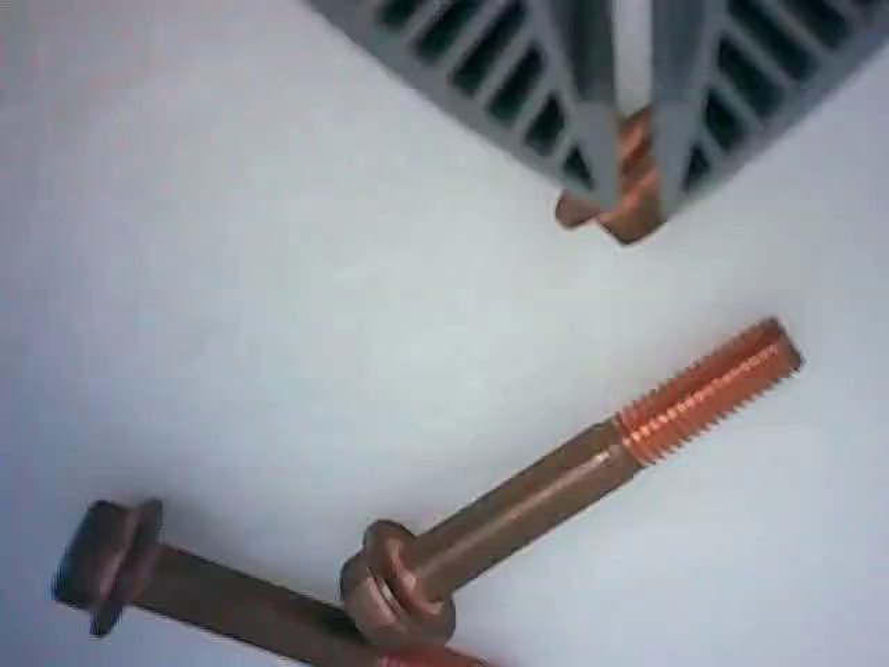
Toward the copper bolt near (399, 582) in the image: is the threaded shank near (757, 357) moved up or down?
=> down
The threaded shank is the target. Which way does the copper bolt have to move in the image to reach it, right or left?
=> right
